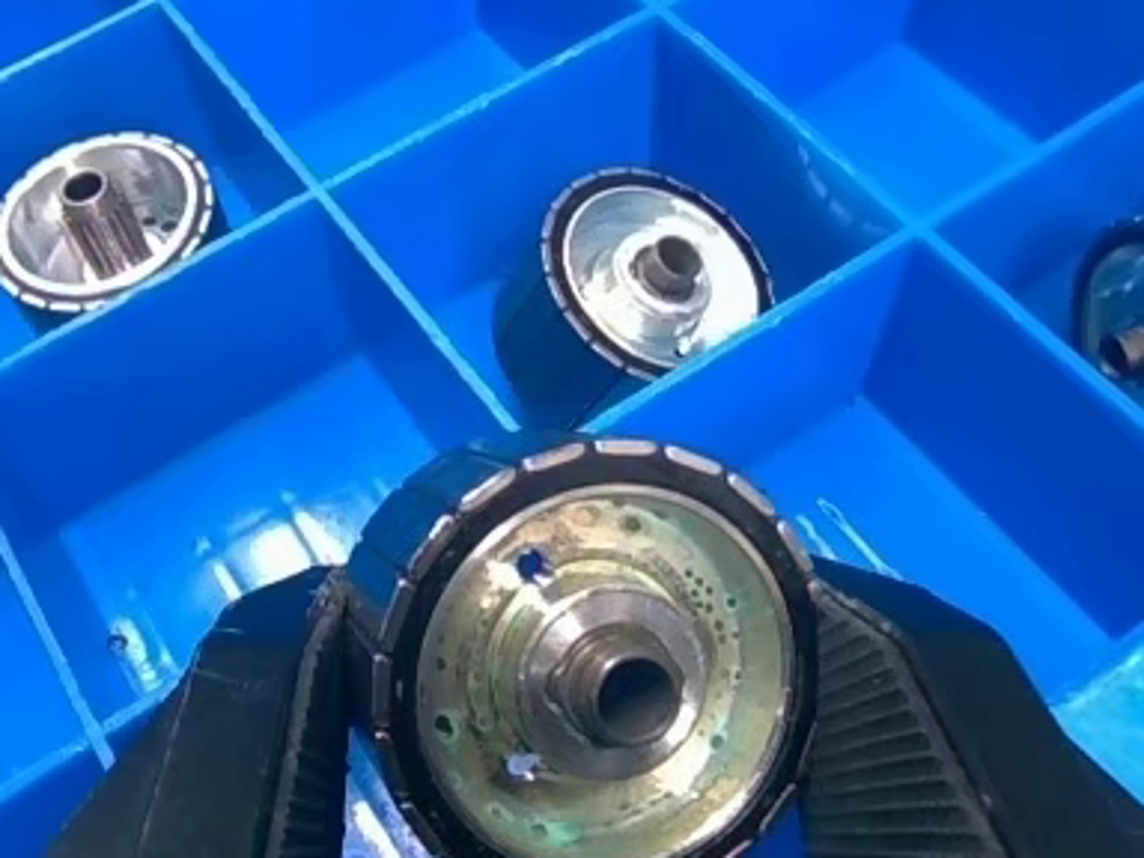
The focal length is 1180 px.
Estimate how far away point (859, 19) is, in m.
0.199
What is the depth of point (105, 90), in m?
0.187
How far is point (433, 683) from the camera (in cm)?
8.6
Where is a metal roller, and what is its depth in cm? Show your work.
Pixel: (582, 627)
Edges: (361, 674), (811, 674)
Apparent size = 811 - 361 = 450 px
Actual size ≈ 3.3 cm
Depth = focal length × actual size / apparent size = 1180 × 3.3 / 450 = 8.7 cm
